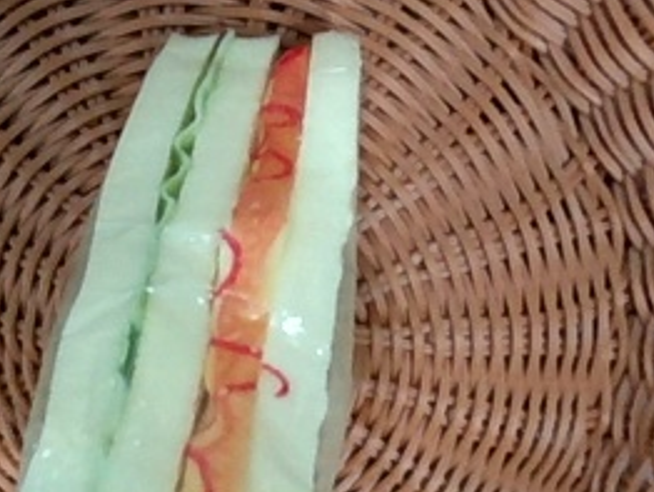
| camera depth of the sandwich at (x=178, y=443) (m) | 0.158 |
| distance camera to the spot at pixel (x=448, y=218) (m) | 0.245 |
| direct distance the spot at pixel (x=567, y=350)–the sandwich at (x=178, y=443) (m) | 0.126 |
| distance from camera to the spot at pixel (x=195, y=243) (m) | 0.178 |
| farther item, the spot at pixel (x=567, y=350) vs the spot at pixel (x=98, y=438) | spot at pixel (x=567, y=350) |
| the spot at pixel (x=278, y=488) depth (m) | 0.157 |
